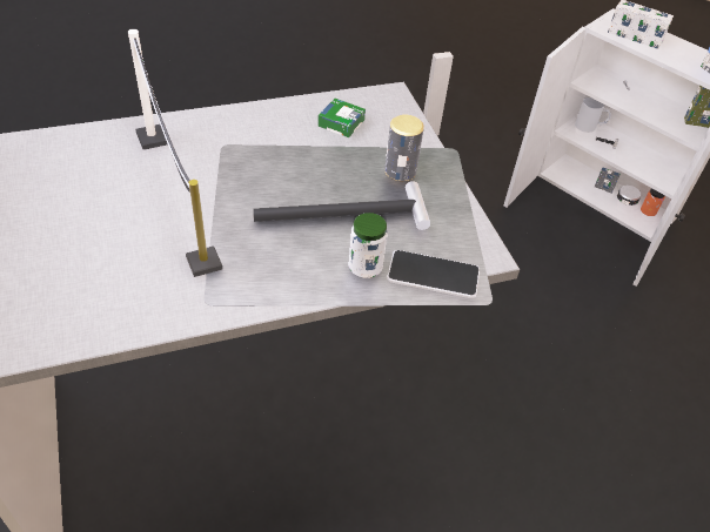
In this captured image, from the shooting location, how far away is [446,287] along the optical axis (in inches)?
50.19

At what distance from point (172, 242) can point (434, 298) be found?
48.5 centimetres

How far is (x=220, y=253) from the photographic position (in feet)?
4.287

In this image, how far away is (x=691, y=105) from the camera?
7.865 feet

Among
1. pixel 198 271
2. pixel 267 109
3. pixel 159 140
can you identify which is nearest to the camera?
pixel 198 271

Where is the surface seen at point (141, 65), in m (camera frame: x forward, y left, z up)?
(1.328, 0.391, 0.368)

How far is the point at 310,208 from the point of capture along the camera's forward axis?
136.4 cm

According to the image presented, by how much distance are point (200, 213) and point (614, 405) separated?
1513 mm

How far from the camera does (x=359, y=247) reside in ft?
4.034

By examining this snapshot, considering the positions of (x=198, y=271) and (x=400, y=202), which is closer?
(x=198, y=271)

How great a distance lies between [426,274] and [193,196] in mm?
428

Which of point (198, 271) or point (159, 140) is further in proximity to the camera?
point (159, 140)

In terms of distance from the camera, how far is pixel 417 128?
1.392m

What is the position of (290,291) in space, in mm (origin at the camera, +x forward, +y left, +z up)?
(1256, 111, -45)

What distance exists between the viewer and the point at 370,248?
4.018 feet

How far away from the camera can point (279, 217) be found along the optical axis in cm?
135.7

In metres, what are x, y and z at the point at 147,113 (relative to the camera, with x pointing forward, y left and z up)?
(1.451, 0.415, 0.306)

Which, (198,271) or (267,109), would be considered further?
(267,109)

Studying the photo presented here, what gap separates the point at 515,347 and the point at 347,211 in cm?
111.9

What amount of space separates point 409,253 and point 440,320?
1.058 metres

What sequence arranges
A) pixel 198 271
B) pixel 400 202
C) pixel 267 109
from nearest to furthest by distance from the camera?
pixel 198 271 < pixel 400 202 < pixel 267 109

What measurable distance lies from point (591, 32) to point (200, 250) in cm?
172.5

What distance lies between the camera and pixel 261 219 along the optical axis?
1352 mm
